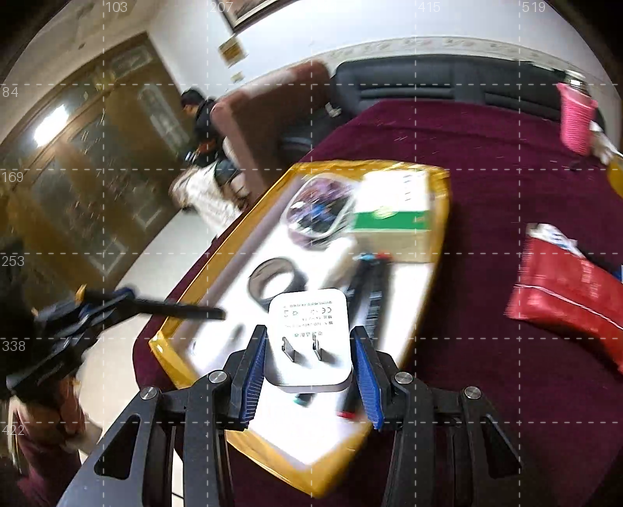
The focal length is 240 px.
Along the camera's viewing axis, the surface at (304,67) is 1239 millimetres out.
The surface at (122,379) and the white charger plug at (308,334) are 1998 millimetres apart.
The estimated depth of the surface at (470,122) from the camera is 350 millimetres.
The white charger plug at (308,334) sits 111 millimetres from the camera.
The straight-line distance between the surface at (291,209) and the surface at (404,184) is 132 millimetres.
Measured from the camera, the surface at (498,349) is 134 millimetres away.
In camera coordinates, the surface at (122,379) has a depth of 1266 millimetres.
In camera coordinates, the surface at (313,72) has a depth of 1269 millimetres.
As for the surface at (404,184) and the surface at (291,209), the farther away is the surface at (291,209).
